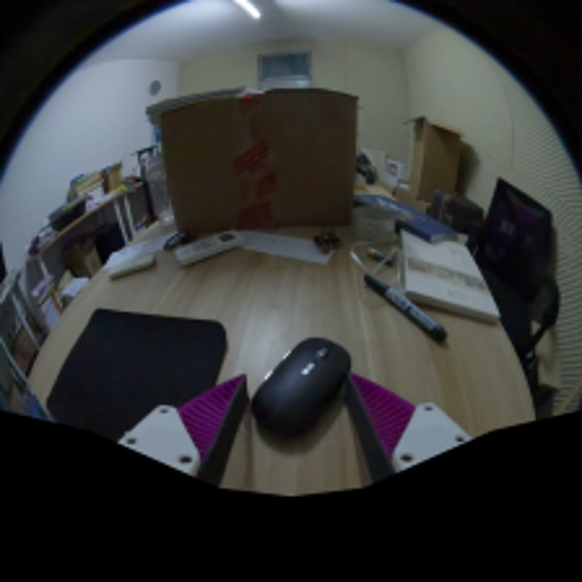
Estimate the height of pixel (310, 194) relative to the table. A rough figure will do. around 0.07 m
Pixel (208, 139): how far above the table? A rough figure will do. around 0.21 m
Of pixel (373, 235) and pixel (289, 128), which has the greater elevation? pixel (289, 128)
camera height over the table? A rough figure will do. around 0.19 m
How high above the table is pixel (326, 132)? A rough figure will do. around 0.21 m
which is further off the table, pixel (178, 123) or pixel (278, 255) pixel (178, 123)
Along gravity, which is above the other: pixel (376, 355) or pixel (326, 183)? pixel (326, 183)
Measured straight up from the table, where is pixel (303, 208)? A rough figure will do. around 0.04 m
